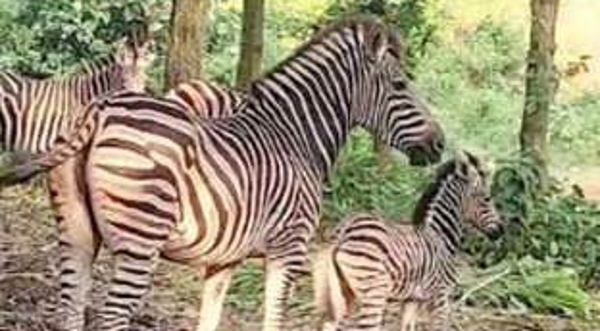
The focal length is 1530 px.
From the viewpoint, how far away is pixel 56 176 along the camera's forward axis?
6740mm

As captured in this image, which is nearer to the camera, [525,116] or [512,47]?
[525,116]

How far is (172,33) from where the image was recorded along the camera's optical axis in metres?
13.0

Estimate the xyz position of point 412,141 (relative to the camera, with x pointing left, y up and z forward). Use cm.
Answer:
(-60, 13, 827)

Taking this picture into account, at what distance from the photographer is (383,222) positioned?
709 centimetres

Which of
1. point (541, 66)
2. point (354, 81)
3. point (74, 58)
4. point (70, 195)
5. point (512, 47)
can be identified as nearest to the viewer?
point (70, 195)

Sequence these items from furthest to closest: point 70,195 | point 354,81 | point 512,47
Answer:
1. point 512,47
2. point 354,81
3. point 70,195

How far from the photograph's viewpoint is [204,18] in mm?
12829

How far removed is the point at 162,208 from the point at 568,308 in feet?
16.5

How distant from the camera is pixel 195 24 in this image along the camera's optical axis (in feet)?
42.0

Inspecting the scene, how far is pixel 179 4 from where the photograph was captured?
42.0 feet

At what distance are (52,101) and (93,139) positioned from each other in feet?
21.0

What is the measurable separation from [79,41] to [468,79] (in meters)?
11.1

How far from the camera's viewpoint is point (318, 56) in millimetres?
7838

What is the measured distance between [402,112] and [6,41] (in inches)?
655

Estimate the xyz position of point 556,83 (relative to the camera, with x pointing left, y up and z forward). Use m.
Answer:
(-2.58, 0.82, 15.54)

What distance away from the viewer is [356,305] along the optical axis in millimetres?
7060

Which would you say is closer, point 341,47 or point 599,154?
point 341,47

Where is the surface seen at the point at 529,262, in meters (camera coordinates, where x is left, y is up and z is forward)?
(-1.76, -0.75, 11.77)

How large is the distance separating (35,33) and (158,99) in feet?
56.2

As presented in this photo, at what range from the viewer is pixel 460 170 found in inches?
315

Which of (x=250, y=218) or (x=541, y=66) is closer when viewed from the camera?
(x=250, y=218)

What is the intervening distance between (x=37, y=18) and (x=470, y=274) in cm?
1376
